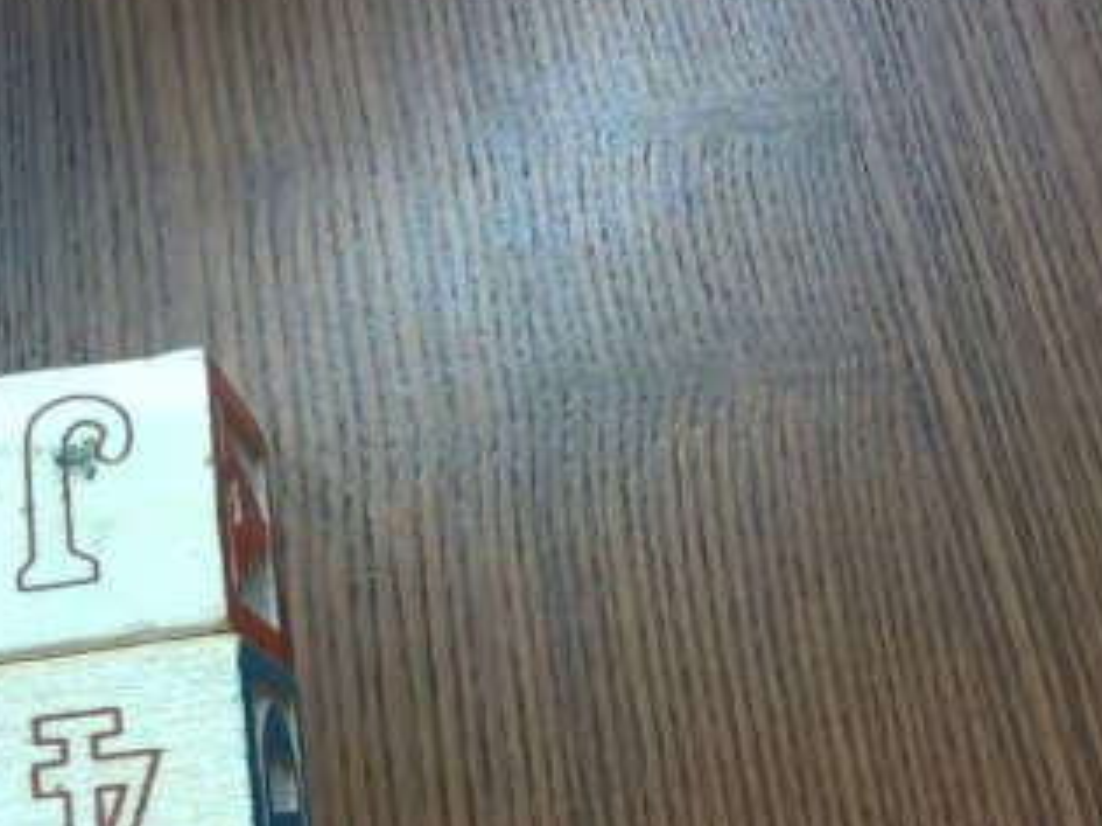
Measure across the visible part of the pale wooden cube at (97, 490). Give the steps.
Actual size ≈ 2.8 cm
Edges: (93, 369), (104, 645)
Apparent size = √((104 − 93)² + (645 − 369)²) = 276 px
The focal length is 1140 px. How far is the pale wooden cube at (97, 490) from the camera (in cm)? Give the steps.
Distance = focal length × actual size / apparent size = 1140 × 2.8 / 276 = 11.6 cm
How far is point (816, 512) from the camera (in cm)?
13.8
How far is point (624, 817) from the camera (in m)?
0.131
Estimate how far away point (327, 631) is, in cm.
13.7
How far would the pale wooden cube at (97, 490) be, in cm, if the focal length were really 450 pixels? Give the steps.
Distance = focal length × actual size / apparent size = 450 × 2.8 / 276 = 4.6 cm
